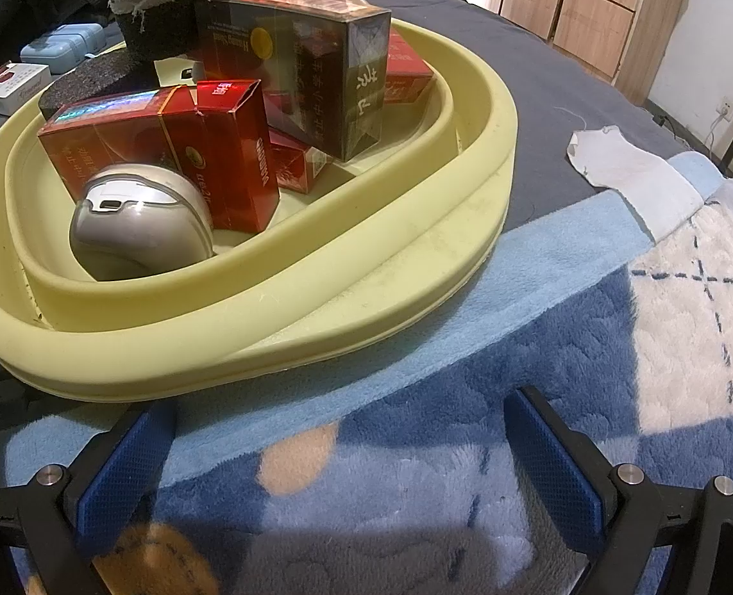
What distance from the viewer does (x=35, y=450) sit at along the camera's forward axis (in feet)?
0.302

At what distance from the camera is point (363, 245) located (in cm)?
9.4

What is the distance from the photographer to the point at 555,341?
0.426ft

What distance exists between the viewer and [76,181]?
118 mm

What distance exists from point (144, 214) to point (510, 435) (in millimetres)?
123

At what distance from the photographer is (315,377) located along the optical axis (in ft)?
0.388

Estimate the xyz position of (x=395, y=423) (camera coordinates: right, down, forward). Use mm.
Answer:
(9, 37, 114)

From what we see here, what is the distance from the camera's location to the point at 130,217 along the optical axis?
0.091 metres

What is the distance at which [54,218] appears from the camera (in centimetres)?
13.1

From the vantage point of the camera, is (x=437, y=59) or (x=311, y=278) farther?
(x=437, y=59)

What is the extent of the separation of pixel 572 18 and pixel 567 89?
59.11 inches

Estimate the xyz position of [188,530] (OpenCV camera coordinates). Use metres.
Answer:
(-0.050, 0.067, 0.091)

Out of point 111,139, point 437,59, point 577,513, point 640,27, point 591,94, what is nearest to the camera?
point 577,513

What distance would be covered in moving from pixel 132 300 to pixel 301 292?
1.79 inches

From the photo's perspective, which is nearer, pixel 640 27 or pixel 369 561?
pixel 369 561

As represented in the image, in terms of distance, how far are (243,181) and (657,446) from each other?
0.172m

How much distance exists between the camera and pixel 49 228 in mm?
126

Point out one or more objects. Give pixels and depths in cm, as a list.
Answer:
- red carton (157, 148): 10.8 cm
- dark box (298, 58): 11.5 cm
- silver mouse-shaped gadget (144, 231): 9.3 cm
- pale yellow basin (272, 314): 8.5 cm
- white sock (638, 180): 17.4 cm
